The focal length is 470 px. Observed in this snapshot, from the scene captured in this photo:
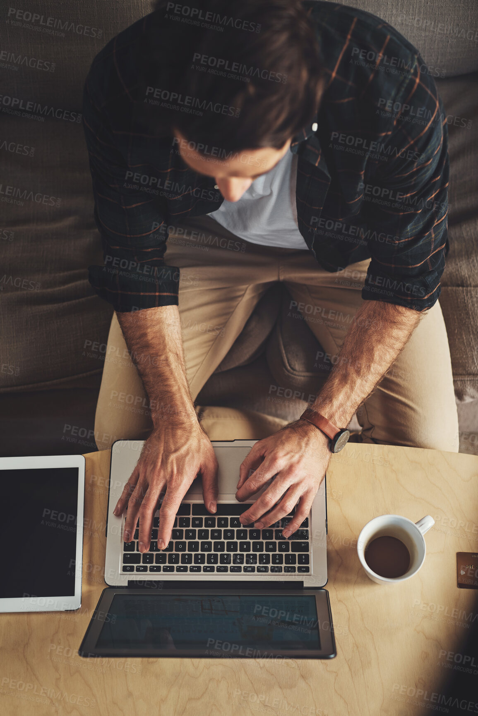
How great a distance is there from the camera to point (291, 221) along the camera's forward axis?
1.04 metres

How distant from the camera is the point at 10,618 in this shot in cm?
78

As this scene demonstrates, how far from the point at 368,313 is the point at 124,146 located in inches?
22.7

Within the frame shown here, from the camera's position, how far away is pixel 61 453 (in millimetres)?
1263

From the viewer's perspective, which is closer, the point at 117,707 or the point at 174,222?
the point at 117,707

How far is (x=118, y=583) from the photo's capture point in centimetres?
79

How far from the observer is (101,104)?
788 mm

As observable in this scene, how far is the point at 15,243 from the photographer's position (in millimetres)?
1322

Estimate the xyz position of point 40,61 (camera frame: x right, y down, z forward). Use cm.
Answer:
(-52, -78, 124)

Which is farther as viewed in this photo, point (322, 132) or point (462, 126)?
point (462, 126)

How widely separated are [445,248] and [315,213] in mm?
291

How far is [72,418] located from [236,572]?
699mm

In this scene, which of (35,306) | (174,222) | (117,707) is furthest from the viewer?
(35,306)

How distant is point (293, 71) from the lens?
2.01 feet

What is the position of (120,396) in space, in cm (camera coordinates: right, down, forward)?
(-29, 9, 115)

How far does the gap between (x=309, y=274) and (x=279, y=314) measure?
6.2 inches

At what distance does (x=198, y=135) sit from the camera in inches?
24.8

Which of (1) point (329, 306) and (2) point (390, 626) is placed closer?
(2) point (390, 626)

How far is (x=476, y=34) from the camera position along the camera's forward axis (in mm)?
1201

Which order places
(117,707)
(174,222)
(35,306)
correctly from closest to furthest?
1. (117,707)
2. (174,222)
3. (35,306)

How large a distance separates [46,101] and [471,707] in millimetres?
1674

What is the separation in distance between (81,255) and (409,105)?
91 cm

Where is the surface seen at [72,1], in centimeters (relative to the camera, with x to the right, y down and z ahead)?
(-41, -88, 117)
